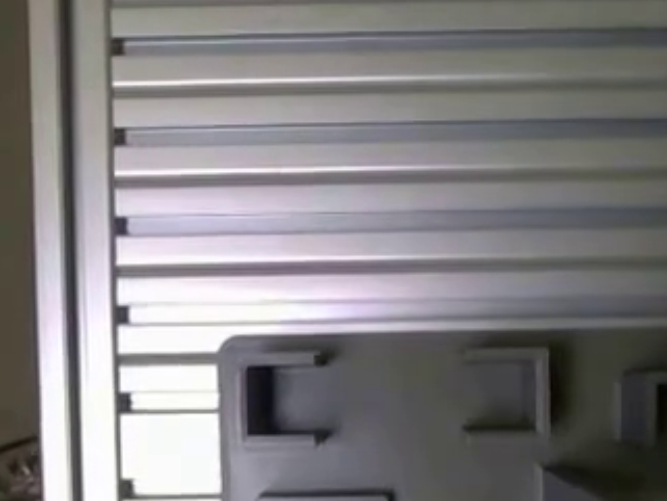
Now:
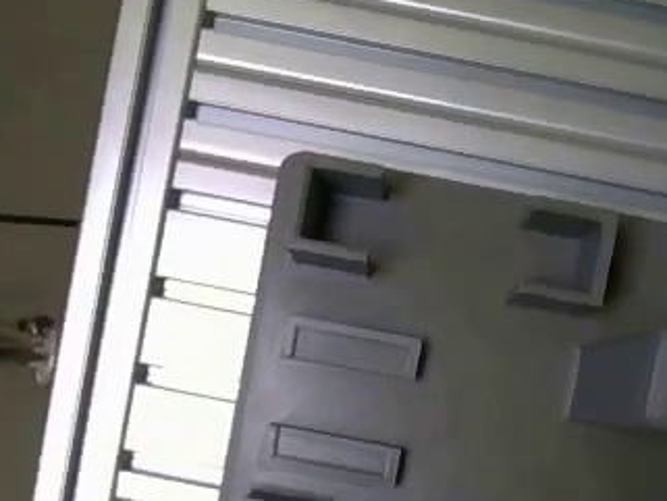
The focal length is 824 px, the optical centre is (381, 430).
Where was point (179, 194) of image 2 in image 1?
[128, 397]
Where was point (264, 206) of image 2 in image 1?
[211, 392]
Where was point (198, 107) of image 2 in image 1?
[128, 310]
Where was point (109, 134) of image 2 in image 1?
[48, 354]
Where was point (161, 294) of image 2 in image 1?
[131, 494]
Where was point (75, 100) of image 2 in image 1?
[21, 222]
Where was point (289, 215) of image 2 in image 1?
[235, 409]
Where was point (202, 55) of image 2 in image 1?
[121, 261]
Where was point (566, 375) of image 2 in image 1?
[532, 495]
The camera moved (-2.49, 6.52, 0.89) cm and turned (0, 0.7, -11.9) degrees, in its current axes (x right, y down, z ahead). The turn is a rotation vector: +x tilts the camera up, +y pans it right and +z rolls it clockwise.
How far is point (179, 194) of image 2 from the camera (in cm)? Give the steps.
In image 1: (128, 397)
Lens distortion: small
Corrected for the turn = (128, 397) rotated by (0, -0.7, 11.9) degrees = (129, 344)
Parallax in y = 344 − 194 = 150 px
Pixels from centre = 344 − 430 = -86 px
Depth = (focal length × move down − pixels from centre × move ahead) / parallax = (824 × 6.52 − (-86) × 0.89) / 150 = (5372.48 − (-76.54)) / 150 = 5449.02 / 150 = 36.3 cm
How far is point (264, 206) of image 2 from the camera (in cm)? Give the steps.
In image 1: (211, 392)
Lens distortion: small
Corrected for the turn = (211, 392) rotated by (0, -0.7, 11.9) degrees = (212, 357)
Parallax in y = 357 − 206 = 151 px
Pixels from centre = 357 − 430 = -73 px
Depth = (focal length × move down − pixels from centre × move ahead) / parallax = (824 × 6.52 − (-73) × 0.89) / 151 = (5372.48 − (-64.97)) / 151 = 5437.45 / 151 = 36.0 cm
